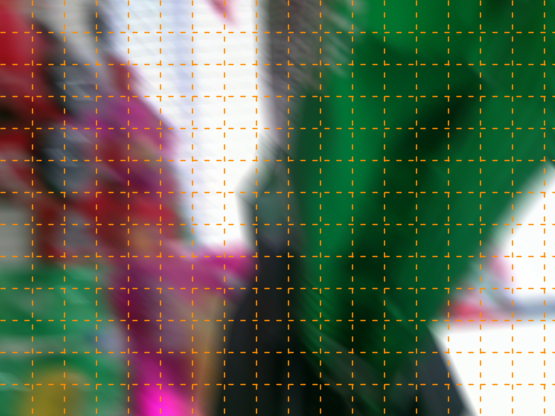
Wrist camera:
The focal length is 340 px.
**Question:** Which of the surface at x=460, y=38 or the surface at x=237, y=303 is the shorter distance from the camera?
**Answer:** surface at x=460, y=38

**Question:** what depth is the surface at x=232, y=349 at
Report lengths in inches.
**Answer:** 2.5

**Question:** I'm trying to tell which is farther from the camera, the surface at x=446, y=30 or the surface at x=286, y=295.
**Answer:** surface at x=286, y=295

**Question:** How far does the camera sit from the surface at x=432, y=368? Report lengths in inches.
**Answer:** 2.4

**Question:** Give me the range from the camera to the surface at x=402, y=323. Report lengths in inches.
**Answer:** 2.2

